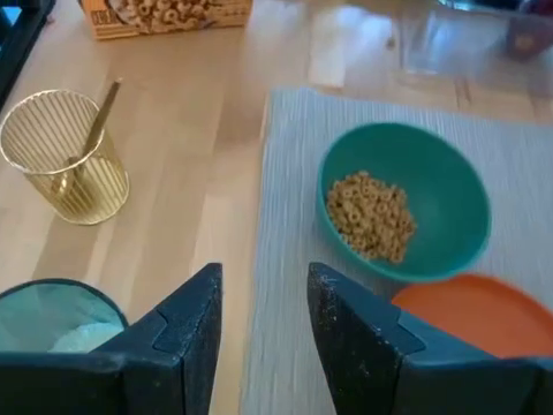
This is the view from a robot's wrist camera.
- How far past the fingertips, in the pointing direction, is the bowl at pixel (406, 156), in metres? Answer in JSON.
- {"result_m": 0.263}
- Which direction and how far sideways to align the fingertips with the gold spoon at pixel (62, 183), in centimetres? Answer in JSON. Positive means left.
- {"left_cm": 14.4}
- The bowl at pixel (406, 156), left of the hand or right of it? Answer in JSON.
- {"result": "right"}
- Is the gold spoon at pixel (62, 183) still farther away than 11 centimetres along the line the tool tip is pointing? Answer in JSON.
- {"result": true}
